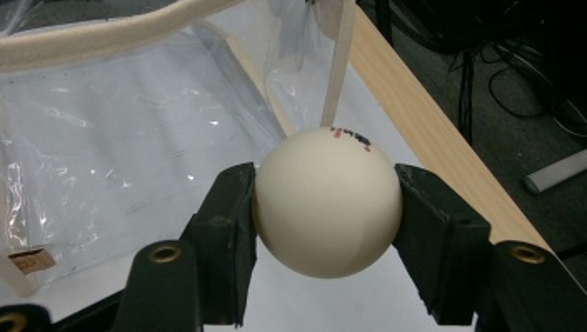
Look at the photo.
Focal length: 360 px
From this vantage point, how far off is the bag located at (x=99, y=139)? Reply in plain English. Maybe 32.8 cm.
Of the white ball located at (x=326, y=202) and pixel (x=349, y=89), which has the smaller depth? Reply in plain English. The white ball located at (x=326, y=202) is closest.
pixel (x=404, y=39) or pixel (x=32, y=40) nearer to camera
Reply in plain English. I'd say pixel (x=32, y=40).
